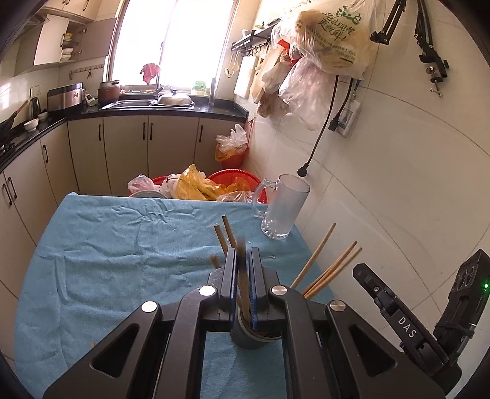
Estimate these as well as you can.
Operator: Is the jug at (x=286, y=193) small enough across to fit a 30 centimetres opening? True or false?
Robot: True
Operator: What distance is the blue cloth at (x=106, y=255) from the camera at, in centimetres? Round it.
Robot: It's about 30 centimetres away.
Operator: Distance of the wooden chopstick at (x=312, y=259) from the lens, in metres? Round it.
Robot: It's 0.23 metres away.
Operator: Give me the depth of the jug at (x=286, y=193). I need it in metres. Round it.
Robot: About 0.41 metres from the camera.
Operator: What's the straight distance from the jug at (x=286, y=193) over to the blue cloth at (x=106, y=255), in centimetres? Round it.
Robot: approx 42 centimetres
